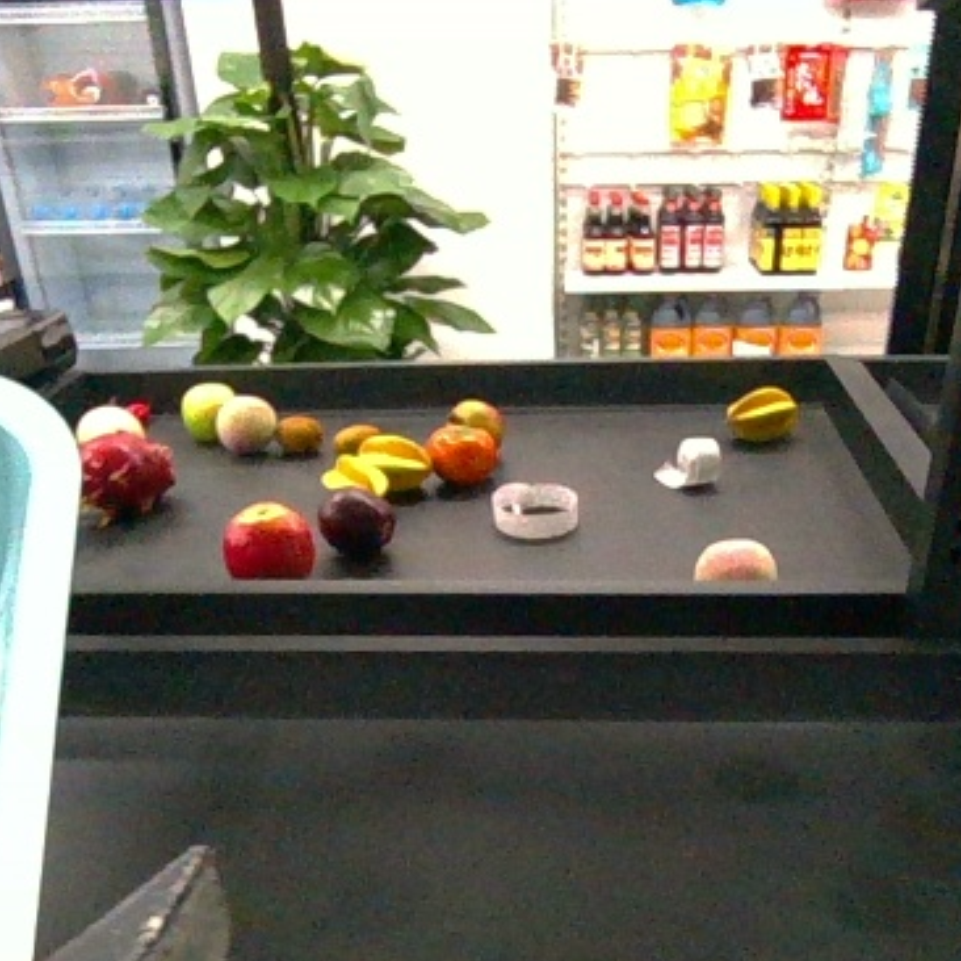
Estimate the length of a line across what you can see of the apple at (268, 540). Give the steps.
Physical span ≈ 8.8 cm
Edge pixels: (224, 540), (311, 540)
Span in the image = 311 − 224 = 87 px
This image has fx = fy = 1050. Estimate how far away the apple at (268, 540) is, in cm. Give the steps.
Depth = focal length × physical span ÷ span in the image = 1050 × 8.8 ÷ 87 = 106.2 cm
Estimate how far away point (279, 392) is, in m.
1.60
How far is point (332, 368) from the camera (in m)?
1.59
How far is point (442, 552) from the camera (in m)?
1.17
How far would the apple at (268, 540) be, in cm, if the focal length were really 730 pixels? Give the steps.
Depth = focal length × physical span ÷ span in the image = 730 × 8.8 ÷ 87 = 73.8 cm
